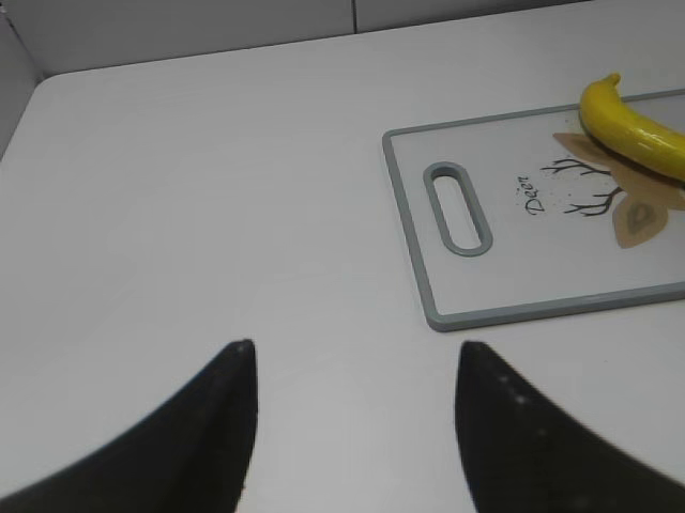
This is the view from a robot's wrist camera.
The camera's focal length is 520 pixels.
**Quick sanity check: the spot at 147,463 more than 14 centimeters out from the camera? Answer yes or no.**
no

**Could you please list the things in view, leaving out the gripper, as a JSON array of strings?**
["yellow banana", "cutting board with a grey rim and a deer design", "white surface"]

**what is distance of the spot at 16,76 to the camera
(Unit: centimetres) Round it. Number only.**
60

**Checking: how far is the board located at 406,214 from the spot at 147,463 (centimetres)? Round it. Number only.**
38

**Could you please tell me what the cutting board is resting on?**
The cutting board is resting on a white table-like surface.

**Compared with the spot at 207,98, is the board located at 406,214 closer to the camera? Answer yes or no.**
yes

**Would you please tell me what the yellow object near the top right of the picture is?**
It is a banana.

